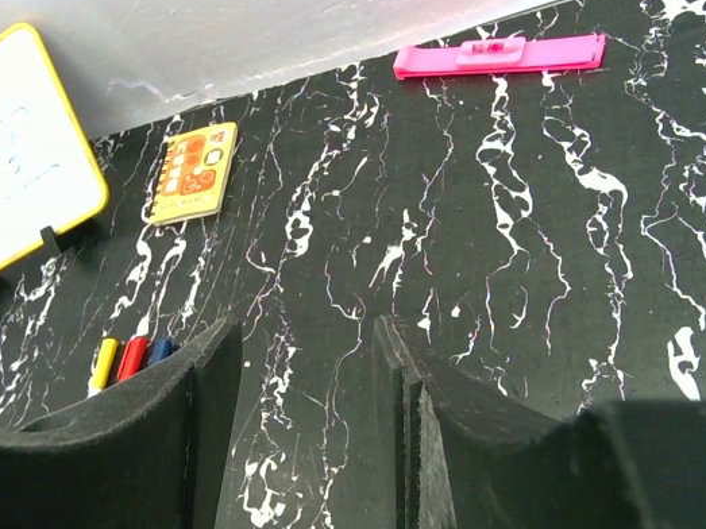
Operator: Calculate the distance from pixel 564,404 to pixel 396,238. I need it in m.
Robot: 0.157
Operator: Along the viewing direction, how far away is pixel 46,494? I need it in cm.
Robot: 4.8
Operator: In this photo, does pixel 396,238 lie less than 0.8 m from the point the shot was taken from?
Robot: yes
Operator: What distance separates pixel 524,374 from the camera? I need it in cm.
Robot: 30.1
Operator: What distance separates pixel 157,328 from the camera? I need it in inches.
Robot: 17.3
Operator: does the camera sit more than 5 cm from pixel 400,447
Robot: yes
